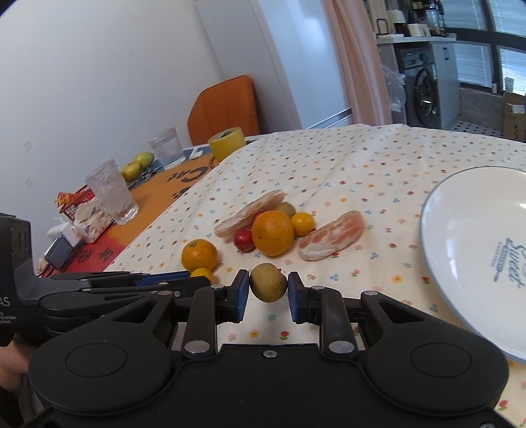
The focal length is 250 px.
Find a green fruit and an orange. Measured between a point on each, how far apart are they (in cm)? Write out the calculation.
Green fruit: pixel (267, 281), depth ≈ 13.6 cm
Orange: pixel (273, 230), depth ≈ 22.6 cm
Difference in the image plane ≈ 2.5 cm
Depth difference = 22.6 − 13.6 = 9.0 cm
Total distance = √(difference in the image plane² + depth difference²) = √(2.5² + 9.0²) = 9.3 cm
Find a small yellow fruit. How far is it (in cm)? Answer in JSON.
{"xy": [302, 222], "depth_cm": 24.7}
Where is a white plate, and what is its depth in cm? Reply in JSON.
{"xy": [473, 216], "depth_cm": 17.4}
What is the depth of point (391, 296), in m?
0.164
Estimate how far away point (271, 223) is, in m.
0.230
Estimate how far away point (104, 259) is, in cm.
36.7
